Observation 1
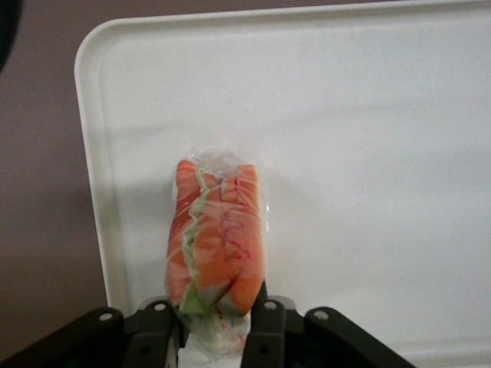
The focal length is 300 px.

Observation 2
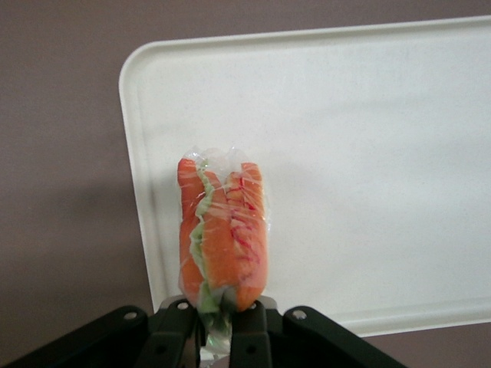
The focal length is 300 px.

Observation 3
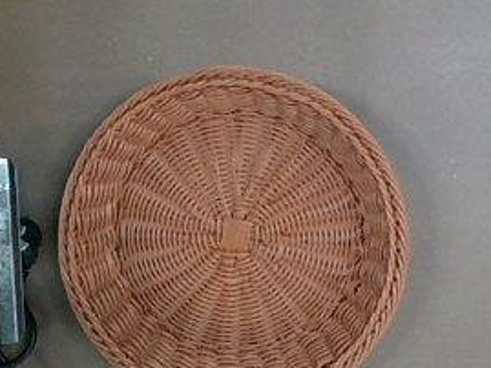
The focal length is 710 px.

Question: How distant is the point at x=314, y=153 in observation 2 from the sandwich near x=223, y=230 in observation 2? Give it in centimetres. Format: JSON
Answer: {"answer_cm": 15}

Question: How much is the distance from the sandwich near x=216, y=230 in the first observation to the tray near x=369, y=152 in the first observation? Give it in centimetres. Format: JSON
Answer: {"answer_cm": 14}

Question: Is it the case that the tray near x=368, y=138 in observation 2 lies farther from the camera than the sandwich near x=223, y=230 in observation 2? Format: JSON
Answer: {"answer": true}

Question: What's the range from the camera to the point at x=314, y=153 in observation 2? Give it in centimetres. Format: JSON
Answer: {"answer_cm": 25}

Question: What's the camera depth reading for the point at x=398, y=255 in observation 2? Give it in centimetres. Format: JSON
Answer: {"answer_cm": 27}

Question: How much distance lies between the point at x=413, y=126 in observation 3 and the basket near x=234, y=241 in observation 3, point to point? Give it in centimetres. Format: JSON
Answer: {"answer_cm": 19}

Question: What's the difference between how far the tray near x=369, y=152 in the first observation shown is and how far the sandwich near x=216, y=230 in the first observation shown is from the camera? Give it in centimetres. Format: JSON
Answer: {"answer_cm": 9}

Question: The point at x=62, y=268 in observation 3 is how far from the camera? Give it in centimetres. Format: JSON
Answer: {"answer_cm": 61}

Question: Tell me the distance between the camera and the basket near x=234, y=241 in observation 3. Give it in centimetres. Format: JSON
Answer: {"answer_cm": 63}

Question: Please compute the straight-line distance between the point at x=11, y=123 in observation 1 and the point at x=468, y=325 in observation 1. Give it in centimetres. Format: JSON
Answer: {"answer_cm": 37}

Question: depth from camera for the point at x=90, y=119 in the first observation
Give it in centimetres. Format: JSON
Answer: {"answer_cm": 20}

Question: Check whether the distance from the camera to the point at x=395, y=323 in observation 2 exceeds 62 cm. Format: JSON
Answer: {"answer": false}

